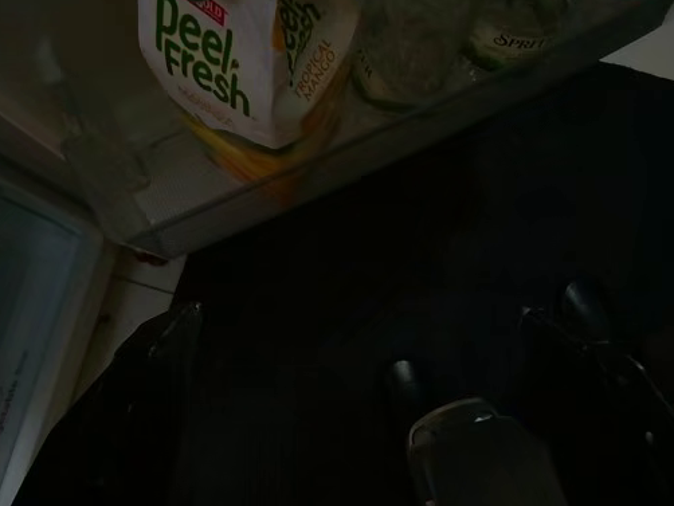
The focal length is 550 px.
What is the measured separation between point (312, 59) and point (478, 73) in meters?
0.121

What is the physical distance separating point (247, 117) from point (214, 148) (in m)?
0.057

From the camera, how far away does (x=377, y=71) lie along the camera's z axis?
0.866 ft

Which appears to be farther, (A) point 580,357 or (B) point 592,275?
(B) point 592,275

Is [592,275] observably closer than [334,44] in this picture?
No

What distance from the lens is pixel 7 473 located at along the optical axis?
0.496 metres

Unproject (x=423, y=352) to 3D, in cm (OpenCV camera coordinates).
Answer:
(9.6, 11.1, 61.5)

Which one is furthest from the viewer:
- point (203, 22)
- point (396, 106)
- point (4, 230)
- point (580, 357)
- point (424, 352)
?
point (424, 352)

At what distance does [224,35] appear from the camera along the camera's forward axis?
0.174 meters

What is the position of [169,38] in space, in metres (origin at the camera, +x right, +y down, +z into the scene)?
(-0.059, -0.076, 0.189)

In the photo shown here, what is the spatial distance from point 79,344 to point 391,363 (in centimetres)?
32.8

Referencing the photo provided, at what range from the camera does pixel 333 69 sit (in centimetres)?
21.2

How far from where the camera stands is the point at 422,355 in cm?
61.5

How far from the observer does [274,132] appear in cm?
20.7

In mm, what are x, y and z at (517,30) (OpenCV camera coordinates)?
(89, -110, 269)

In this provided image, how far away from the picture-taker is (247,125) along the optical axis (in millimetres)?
208

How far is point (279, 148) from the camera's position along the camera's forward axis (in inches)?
9.06

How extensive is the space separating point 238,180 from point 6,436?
37.8cm

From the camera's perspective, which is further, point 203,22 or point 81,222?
point 81,222

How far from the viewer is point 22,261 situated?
1.498ft

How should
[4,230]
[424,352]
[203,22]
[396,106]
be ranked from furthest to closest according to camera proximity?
[424,352] → [4,230] → [396,106] → [203,22]

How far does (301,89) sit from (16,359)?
16.20 inches

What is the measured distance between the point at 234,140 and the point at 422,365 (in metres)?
0.441
